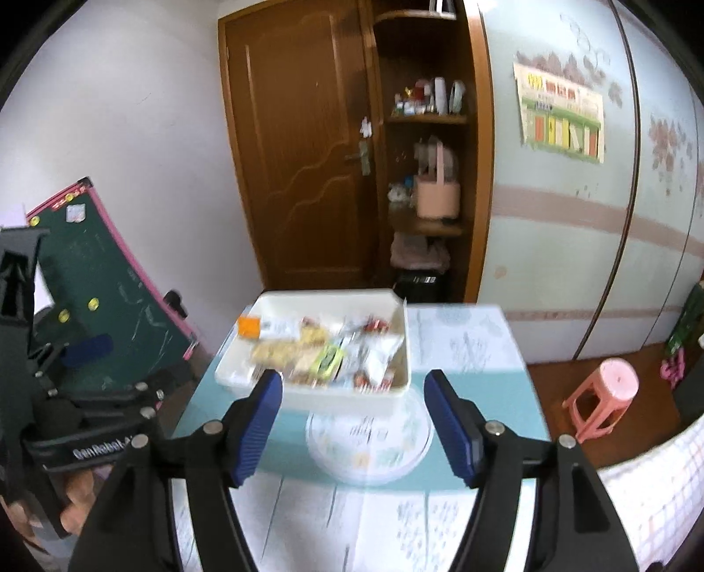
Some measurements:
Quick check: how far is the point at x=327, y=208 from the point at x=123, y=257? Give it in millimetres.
The actual distance between the point at x=327, y=208 and the point at x=123, y=257 is close to 1179 millimetres.
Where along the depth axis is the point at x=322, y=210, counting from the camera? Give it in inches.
The camera sees the point at x=322, y=210 at a depth of 61.4 inches.
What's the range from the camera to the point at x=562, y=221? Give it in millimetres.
The point at x=562, y=221 has a depth from the camera of 760 millimetres.
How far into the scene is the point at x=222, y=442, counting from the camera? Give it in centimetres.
In this image, the depth of the point at x=222, y=442 is roughly 7.3 centimetres.
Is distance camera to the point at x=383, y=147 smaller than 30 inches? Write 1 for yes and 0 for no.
0
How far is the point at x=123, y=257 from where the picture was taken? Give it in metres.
In camera coordinates, the point at x=123, y=257 has a depth of 0.587 metres.
